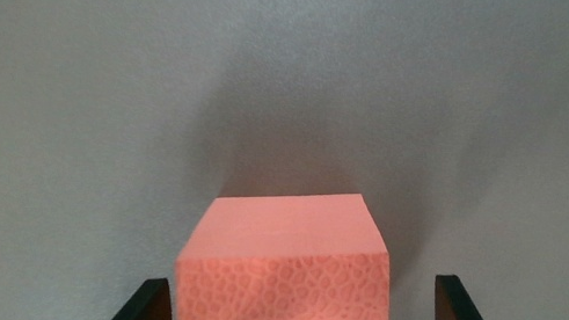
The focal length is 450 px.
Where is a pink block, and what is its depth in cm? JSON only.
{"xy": [282, 276], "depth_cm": 12.3}
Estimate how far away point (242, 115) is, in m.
0.180
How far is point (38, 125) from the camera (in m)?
0.175
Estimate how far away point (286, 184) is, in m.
0.183
